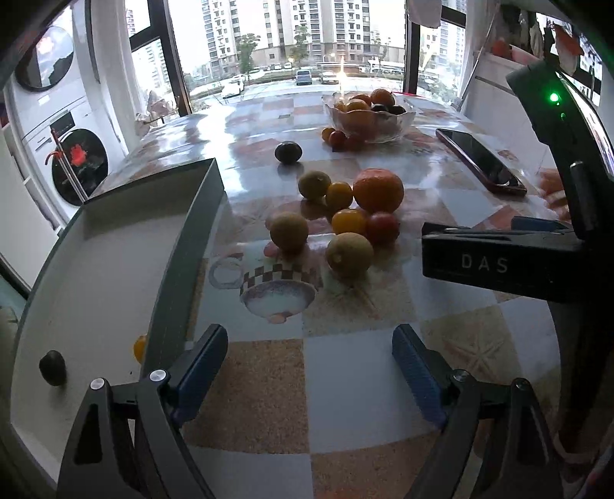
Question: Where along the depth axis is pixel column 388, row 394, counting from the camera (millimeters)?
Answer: 99

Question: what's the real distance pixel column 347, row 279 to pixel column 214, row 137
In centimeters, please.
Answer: 33.3

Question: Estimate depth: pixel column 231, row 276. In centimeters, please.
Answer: 15.1

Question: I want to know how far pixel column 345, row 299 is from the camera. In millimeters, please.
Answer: 134

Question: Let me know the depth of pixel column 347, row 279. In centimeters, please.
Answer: 14.3

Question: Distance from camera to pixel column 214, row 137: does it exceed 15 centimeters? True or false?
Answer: true

